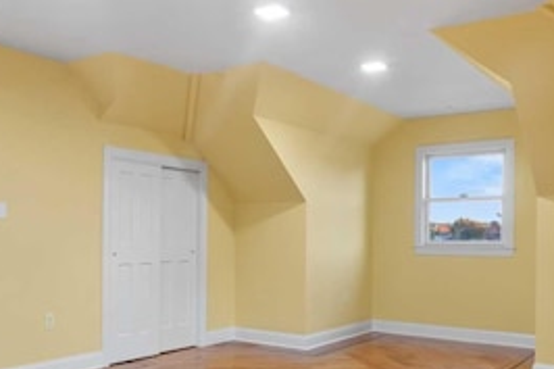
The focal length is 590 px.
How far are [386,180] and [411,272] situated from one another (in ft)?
3.51

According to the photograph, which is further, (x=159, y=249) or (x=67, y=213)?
(x=159, y=249)

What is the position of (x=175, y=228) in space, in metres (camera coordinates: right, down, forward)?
(-0.98, 0.44, 5.58)

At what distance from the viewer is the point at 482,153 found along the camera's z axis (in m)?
6.33

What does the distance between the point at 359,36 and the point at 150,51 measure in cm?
146

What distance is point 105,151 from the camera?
4.84 m

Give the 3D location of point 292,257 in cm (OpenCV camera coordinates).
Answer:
(14, 74, 578)

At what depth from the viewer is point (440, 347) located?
230 inches

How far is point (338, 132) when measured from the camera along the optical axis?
620 cm

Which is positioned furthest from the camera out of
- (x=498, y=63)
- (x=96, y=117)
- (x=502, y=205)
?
(x=502, y=205)

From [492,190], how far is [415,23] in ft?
9.97

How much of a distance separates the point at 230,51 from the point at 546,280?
2.91m

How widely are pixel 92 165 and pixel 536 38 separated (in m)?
3.26

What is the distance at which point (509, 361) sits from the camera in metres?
5.20

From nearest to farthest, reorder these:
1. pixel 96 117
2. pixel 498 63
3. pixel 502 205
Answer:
pixel 498 63 → pixel 96 117 → pixel 502 205

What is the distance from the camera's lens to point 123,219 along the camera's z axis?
5003 millimetres

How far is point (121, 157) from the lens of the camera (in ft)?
16.4

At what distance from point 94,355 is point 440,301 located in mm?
3684

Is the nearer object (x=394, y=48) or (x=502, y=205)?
(x=394, y=48)

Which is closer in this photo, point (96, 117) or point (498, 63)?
point (498, 63)

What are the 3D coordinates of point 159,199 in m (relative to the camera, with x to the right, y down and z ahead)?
(-1.10, 0.15, 5.40)

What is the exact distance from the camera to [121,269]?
495 centimetres

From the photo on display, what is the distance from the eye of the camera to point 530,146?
435 cm
